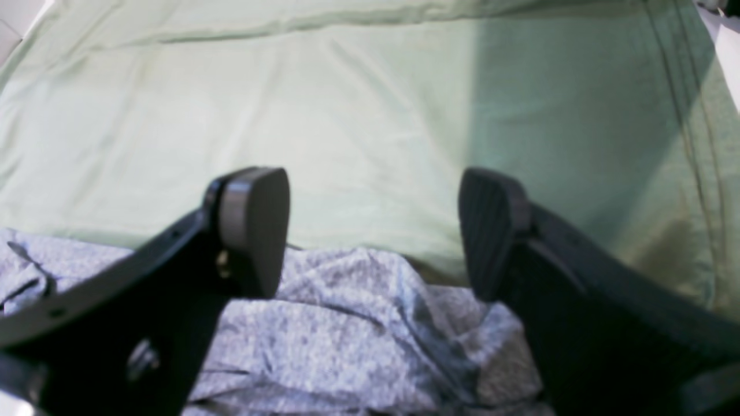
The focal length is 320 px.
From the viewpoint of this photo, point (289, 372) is 7.1 in away.
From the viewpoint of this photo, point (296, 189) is 9.7 in away.
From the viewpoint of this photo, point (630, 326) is 2.0 in away.
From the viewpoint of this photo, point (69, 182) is 13.1 in away.
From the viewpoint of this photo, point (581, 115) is 8.4 in away.
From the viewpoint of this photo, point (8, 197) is 13.8 in away.
